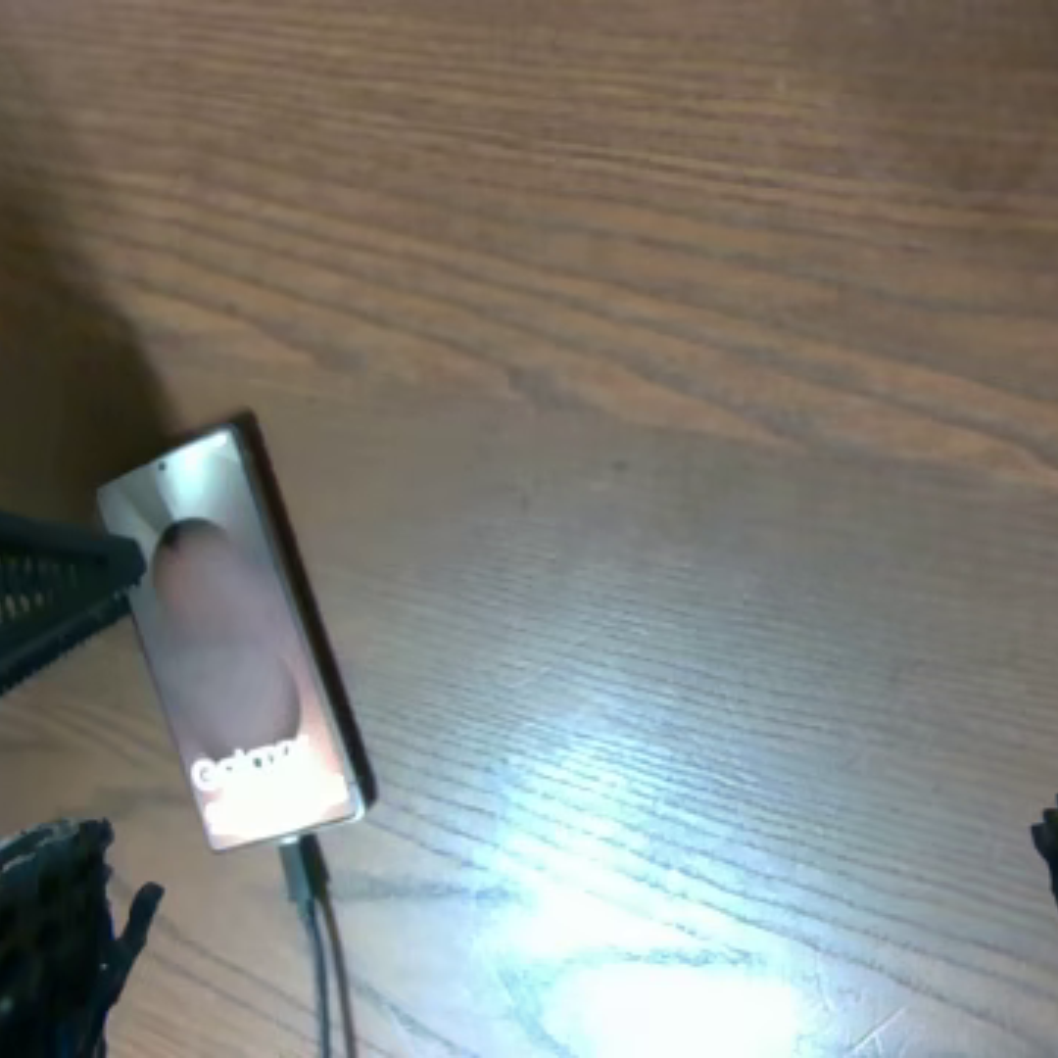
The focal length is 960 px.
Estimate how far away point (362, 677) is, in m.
0.373
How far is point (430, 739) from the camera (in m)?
0.366
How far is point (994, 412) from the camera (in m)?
0.302
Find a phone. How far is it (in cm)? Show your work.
Position in the image: (245, 674)
Edge pixels: (173, 451), (296, 831)
Apparent size = √((296 - 173)² + (831 - 451)²) = 399 px
Physical size ≈ 15.9 cm
Distance from the camera = focal length · physical size / apparent size = 960 · 15.9 / 399 = 38.3 cm
